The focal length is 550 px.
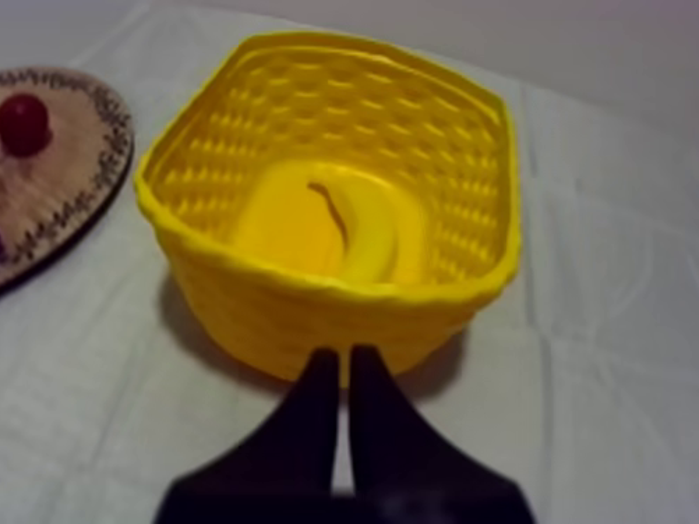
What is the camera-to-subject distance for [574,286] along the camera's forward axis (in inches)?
15.07

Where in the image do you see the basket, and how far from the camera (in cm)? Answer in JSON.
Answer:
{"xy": [299, 300], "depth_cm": 20.8}

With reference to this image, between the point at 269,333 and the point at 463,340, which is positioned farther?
the point at 463,340

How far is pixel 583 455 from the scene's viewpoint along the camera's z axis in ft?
0.95

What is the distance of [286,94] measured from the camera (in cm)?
37.3

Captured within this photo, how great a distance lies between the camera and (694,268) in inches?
16.85

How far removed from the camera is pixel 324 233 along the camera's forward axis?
371mm

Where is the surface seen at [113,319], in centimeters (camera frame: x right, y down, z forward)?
(-13.9, 3.4, 29.7)

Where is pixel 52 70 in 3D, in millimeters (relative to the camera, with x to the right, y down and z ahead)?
(-291, -187, 449)

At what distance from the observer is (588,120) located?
0.57 metres

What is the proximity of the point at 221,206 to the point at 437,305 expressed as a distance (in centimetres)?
17.7

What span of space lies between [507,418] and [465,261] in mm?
97

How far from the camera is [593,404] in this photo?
31.6 cm

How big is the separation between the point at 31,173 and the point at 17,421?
20.9 centimetres

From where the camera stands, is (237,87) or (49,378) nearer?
(49,378)

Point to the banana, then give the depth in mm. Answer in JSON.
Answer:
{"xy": [363, 230], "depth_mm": 374}

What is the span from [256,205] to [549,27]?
41.4 centimetres

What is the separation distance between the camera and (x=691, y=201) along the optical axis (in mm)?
504

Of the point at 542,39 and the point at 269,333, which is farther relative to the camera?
the point at 542,39
